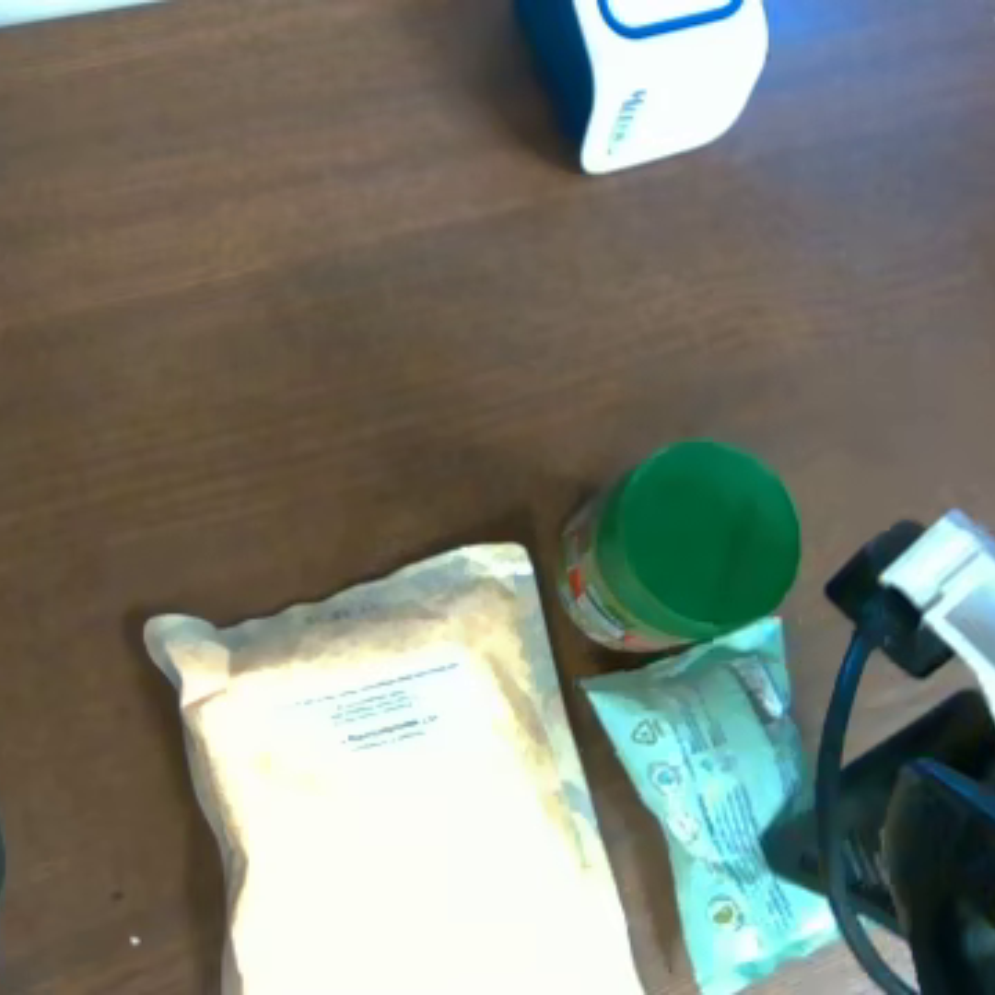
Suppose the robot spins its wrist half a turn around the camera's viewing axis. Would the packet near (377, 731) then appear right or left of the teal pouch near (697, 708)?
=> right
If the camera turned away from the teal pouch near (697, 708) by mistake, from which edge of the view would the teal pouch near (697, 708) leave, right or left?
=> right
